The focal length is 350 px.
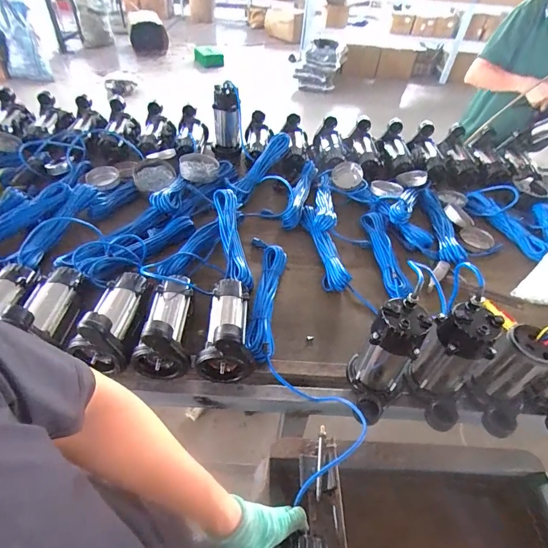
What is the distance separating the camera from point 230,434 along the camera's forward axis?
55.46 inches

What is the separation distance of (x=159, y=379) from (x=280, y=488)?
34.3 centimetres

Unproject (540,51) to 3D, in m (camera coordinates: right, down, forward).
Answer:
(1.081, -0.896, 1.531)

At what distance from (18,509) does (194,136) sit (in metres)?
1.479

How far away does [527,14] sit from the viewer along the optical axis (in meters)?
1.464

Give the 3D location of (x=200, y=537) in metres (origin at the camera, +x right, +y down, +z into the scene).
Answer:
(-0.240, 0.866, 1.097)

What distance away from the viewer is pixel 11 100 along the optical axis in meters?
1.522

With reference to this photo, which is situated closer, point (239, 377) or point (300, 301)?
point (239, 377)

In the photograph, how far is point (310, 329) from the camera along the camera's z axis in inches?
34.69

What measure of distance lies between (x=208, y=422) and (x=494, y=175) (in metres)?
1.528

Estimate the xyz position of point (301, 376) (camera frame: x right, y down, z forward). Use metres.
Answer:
(0.062, 0.238, 0.799)

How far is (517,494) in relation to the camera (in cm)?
69.1

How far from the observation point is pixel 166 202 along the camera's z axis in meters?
1.106

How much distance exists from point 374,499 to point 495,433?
31.0 centimetres

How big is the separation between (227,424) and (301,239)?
852 mm

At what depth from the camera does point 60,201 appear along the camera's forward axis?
1.162m

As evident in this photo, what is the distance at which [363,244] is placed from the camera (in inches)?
43.64

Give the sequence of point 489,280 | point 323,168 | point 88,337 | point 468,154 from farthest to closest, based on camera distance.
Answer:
point 468,154 > point 323,168 > point 489,280 > point 88,337

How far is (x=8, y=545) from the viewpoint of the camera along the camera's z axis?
0.608ft

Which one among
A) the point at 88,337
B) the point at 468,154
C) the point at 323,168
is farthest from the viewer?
the point at 468,154

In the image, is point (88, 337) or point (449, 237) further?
point (449, 237)

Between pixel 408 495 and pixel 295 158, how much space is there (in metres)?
1.183

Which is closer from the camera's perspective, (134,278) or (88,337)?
(88,337)
